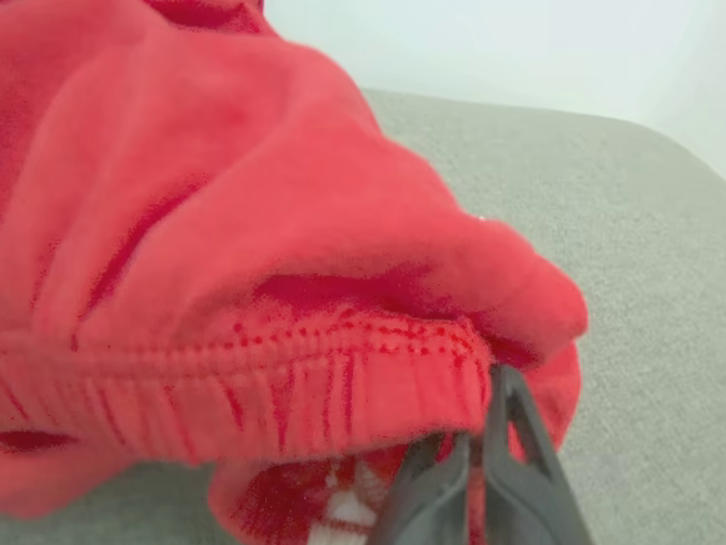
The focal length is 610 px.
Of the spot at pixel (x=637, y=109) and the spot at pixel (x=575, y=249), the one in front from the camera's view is the spot at pixel (x=575, y=249).
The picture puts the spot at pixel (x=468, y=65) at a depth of 25 inches.
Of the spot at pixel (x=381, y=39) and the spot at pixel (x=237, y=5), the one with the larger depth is the spot at pixel (x=381, y=39).
